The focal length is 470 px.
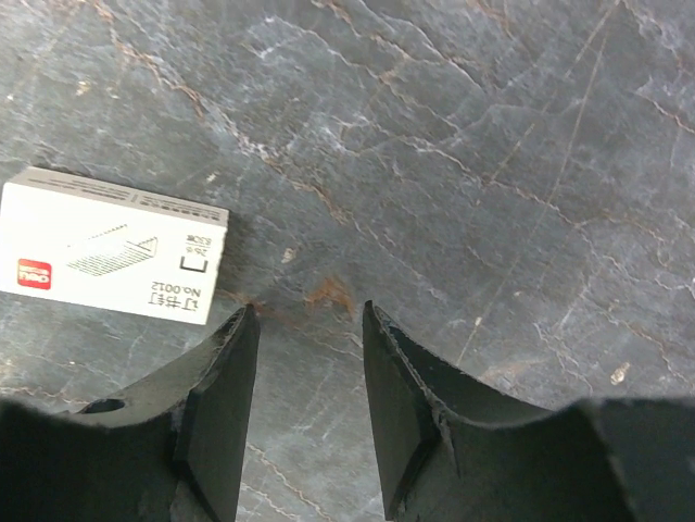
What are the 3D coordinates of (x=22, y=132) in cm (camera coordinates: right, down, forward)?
(-8.6, -3.4, 11.7)

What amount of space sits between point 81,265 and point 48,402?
6.2 cm

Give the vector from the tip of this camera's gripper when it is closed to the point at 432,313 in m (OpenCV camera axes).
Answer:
(0.042, 0.001, 0.016)

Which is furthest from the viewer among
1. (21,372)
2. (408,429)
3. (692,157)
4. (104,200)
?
(692,157)

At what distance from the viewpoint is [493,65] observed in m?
0.137

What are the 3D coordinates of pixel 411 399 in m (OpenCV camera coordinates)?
(0.010, 0.023, 0.077)

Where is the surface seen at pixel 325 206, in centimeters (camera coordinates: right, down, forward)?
(-0.7, -1.7, 14.3)

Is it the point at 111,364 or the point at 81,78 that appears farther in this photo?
the point at 111,364

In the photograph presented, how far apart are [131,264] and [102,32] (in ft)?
0.194

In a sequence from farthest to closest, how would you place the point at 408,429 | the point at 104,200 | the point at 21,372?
the point at 21,372 > the point at 104,200 > the point at 408,429

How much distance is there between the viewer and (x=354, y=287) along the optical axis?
0.508 feet

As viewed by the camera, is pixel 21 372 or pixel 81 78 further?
pixel 21 372

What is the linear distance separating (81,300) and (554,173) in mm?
146

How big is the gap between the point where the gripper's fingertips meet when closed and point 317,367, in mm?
25

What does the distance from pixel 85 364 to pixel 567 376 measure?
0.579 ft

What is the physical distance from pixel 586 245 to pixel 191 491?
15.1cm

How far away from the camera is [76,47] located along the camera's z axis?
0.371ft

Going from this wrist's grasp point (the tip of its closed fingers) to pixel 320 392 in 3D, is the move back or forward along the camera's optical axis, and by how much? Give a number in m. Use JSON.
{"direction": "forward", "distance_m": 0.019}

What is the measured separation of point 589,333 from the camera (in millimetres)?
183

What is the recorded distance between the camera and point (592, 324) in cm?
18.2

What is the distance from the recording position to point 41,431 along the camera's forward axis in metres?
0.034

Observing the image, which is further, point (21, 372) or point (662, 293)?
point (662, 293)

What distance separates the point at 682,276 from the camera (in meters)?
0.182

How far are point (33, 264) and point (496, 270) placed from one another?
14.0cm

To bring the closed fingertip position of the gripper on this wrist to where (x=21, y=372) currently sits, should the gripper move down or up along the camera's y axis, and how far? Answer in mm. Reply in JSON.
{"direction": "down", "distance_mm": 18}

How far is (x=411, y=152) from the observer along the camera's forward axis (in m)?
0.142

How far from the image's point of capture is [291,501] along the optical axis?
0.185m
